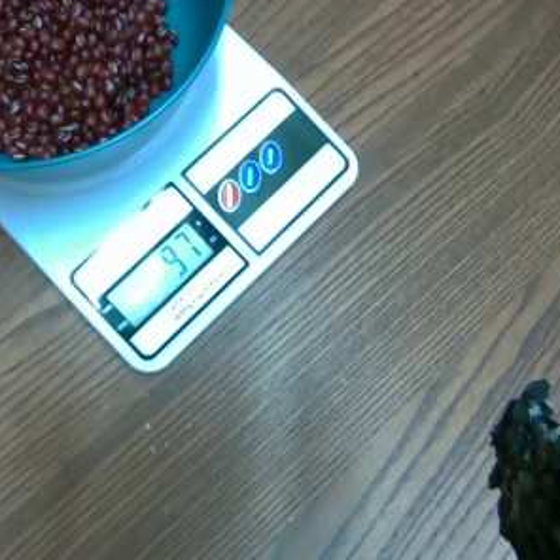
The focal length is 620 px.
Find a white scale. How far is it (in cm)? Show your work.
Pixel: (154, 235)
Edge pixels: (50, 277), (271, 68)
Span in the image = sqrt((271 - 50)^2 + (277 - 68)^2) = 304 px
Physical span ≈ 15.2 cm
Distance = focal length * physical span / span in the image = 620 * 15.2 / 304 = 31.0 cm
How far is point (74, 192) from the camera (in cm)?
29.7
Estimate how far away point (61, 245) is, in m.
0.294
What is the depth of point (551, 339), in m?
0.311
